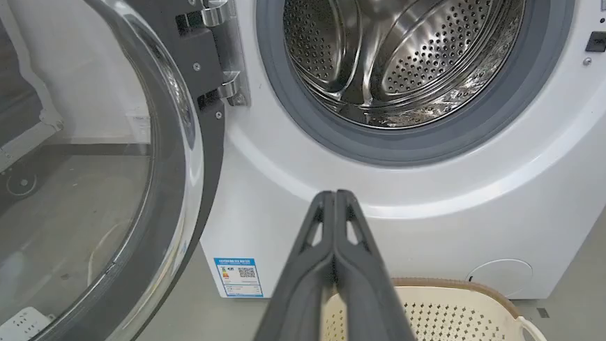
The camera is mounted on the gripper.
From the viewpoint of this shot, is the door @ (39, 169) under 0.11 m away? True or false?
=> false
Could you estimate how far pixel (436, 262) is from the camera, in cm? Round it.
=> approx. 53 cm
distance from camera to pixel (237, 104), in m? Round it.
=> approx. 0.43 m
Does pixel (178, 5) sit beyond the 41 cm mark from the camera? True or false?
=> false
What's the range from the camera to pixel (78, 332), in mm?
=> approx. 281 mm
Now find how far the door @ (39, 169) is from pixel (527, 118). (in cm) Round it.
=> approx. 50 cm
